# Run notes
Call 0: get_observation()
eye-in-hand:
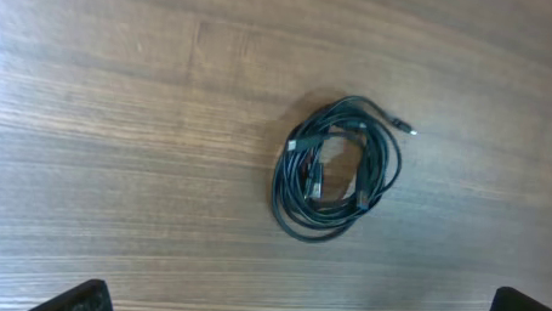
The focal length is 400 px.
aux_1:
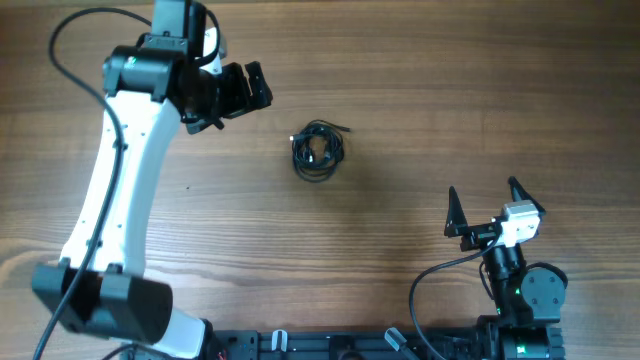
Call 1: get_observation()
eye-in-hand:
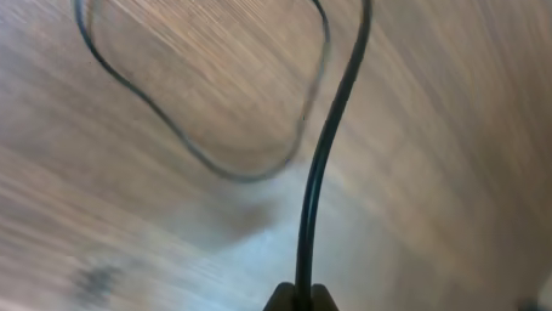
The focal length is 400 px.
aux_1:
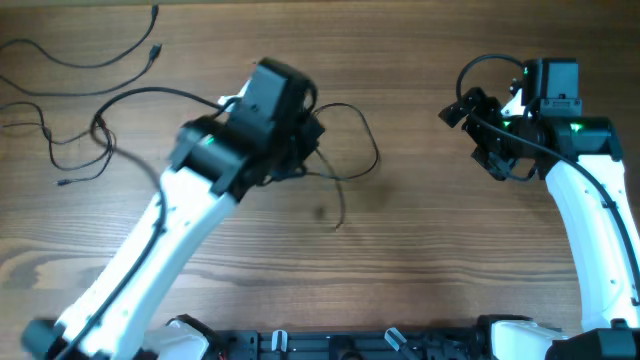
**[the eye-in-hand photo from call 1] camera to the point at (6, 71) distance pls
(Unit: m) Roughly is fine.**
0.27 meters

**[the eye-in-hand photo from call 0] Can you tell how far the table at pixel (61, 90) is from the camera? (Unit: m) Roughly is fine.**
0.28 meters

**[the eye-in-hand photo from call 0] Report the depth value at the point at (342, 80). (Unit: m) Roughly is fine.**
0.33 meters

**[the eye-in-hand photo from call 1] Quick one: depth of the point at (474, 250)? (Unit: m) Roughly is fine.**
0.59 meters

